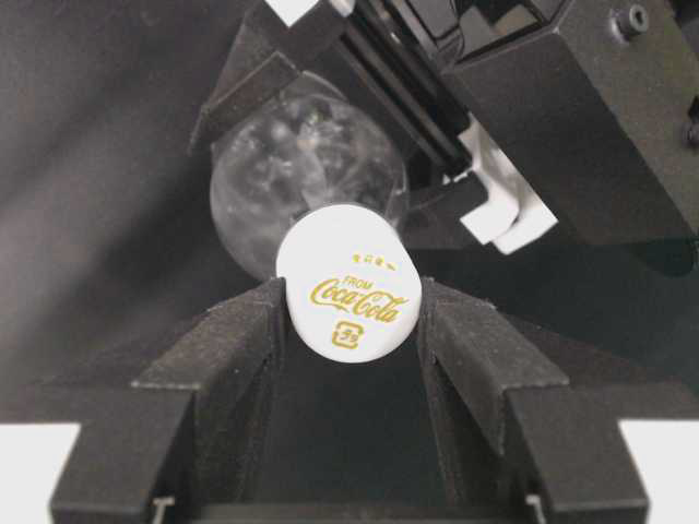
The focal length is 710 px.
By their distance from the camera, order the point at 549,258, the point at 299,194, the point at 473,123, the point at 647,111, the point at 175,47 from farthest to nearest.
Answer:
the point at 549,258
the point at 175,47
the point at 473,123
the point at 299,194
the point at 647,111

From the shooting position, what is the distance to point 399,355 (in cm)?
39.6

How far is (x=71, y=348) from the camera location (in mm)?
359

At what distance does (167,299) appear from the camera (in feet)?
1.178

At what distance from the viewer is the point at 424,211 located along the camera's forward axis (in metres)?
0.259

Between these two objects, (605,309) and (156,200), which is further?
(605,309)

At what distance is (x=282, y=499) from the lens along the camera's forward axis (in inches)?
16.46

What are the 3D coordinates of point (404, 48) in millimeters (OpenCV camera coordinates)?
(20, -76, 240)

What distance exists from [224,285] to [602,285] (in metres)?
0.211

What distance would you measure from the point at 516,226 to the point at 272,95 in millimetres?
103

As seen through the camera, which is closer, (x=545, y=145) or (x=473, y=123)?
(x=545, y=145)

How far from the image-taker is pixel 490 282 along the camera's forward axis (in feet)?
1.276

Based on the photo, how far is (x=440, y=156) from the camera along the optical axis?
0.851 ft

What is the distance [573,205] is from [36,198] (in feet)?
0.821

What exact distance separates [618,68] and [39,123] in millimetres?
259

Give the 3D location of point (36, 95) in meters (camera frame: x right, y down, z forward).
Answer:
(-0.136, -0.078, 0.313)

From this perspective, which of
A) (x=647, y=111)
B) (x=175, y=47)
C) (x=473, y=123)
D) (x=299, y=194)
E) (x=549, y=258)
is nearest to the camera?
(x=647, y=111)

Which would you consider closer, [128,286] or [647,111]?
[647,111]

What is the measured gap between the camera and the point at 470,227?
0.856 feet

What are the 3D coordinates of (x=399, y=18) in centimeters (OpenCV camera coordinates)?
(1.7, -8.2, 22.9)

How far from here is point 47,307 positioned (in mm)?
350

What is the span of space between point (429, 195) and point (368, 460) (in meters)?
0.212

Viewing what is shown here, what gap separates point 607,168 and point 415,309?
0.055 meters
